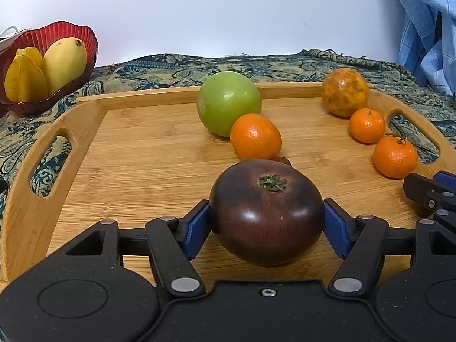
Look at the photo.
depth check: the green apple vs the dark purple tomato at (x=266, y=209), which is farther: Probably the green apple.
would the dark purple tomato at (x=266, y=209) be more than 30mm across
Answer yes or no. yes
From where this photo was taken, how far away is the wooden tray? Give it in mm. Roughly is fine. Close to 227mm.
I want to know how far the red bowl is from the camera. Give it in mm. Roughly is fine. Somewhere near 389mm.
